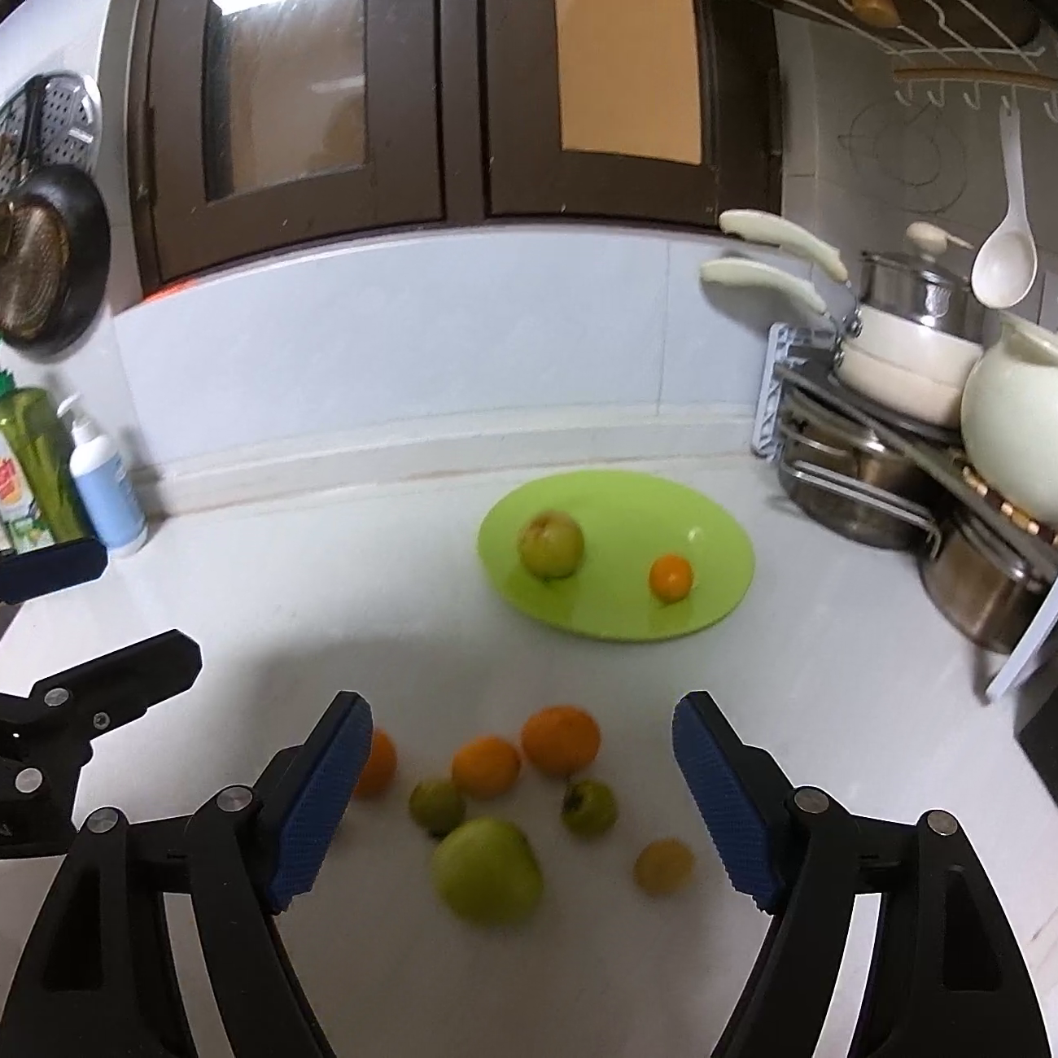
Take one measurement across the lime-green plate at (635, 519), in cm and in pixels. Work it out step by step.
Physical size: about 21.4 cm
Edge pixels: (479, 555), (753, 555)
Size in the image = 753 - 479 = 274 px
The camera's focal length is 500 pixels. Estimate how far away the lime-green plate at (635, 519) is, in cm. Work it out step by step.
Depth = focal length * physical size / size in the image = 500 * 21.4 / 274 = 39.1 cm
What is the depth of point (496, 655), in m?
0.322
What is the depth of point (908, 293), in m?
0.291
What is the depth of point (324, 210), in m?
0.393
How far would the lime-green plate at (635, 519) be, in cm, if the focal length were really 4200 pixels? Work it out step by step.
Depth = focal length * physical size / size in the image = 4200 * 21.4 / 274 = 328.0 cm
